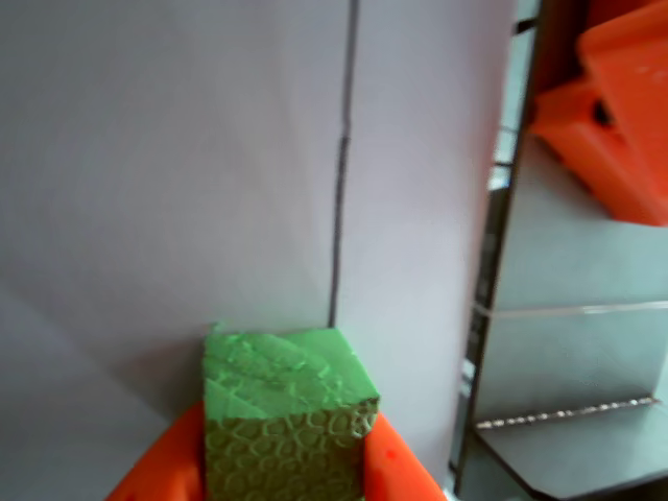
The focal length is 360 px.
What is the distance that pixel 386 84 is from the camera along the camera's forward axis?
0.09 metres

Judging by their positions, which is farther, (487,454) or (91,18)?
(487,454)

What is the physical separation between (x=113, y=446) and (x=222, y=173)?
75 mm

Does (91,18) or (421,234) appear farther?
(421,234)

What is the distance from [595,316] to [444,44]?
9.6 centimetres

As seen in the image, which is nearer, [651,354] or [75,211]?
[75,211]

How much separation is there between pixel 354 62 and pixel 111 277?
0.08 meters

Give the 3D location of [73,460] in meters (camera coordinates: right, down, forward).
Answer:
(-0.066, 0.052, 0.091)

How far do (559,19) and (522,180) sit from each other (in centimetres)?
4.2

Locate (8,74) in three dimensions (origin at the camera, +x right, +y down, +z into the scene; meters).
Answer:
(-0.066, -0.037, 0.072)

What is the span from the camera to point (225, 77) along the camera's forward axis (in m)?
0.08

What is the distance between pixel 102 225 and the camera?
0.269 ft

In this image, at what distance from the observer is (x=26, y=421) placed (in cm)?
8.7

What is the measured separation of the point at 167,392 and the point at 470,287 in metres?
0.09

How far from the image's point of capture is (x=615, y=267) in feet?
0.38

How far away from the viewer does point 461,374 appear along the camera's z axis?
11.5cm

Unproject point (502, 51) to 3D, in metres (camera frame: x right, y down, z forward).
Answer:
(0.045, -0.054, 0.096)

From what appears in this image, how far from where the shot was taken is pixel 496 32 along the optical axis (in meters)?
0.10

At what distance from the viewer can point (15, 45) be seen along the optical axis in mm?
71

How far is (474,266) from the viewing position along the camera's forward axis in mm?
108

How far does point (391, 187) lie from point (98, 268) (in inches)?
2.91
